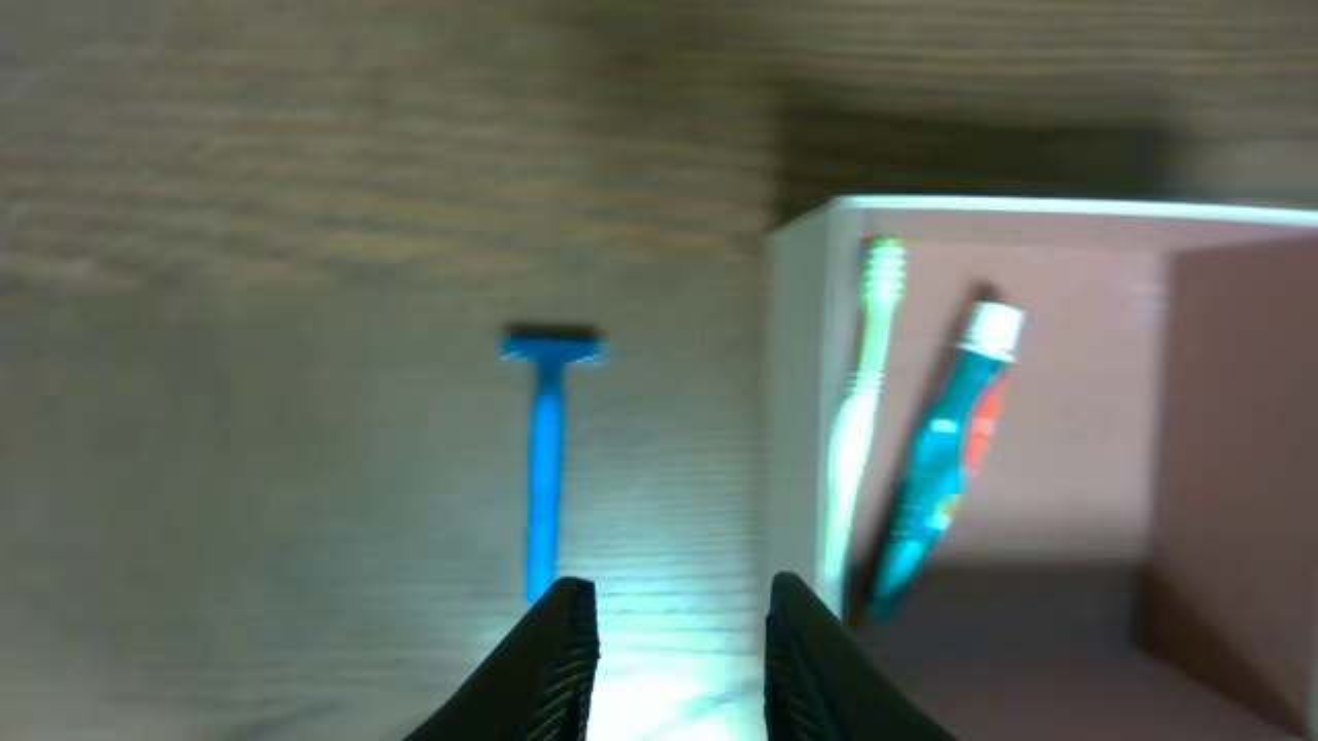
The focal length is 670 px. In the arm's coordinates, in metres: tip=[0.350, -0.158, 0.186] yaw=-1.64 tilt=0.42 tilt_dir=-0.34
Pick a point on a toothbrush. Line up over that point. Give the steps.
Toothbrush: pixel (886, 260)
Where the gripper would land: (609, 427)
Gap right in the picture ≈ 0.111 m
Gap up in the picture ≈ 0.071 m
Picture right, in the arm's axes = (cos(yaw), sin(yaw)) = (cos(-1.64), sin(-1.64)) = (-0.069, -0.998)
Picture up, in the arm's axes = (-sin(yaw), cos(yaw)) = (0.998, -0.069)
Move = gap right * picture right + gap up * picture up = 0.111 * (-0.069, -0.998) + 0.071 * (0.998, -0.069) = (0.063, -0.116) m
Goal = tip + move = (0.350, -0.158) + (0.063, -0.116) = (0.413, -0.274) m
Distance to move = sqrt(0.063^2 + (-0.116)^2) = 0.132 m
Lined up to begin with (within 0.02 m)? 0.132 >= 0.02, so no
